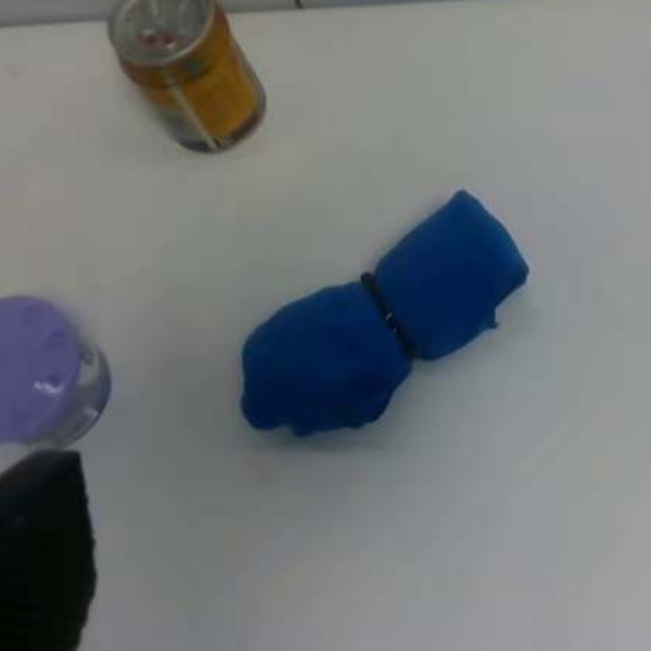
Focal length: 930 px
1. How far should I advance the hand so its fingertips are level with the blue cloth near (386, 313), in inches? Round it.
13in
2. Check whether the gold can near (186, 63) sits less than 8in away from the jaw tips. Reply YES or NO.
NO
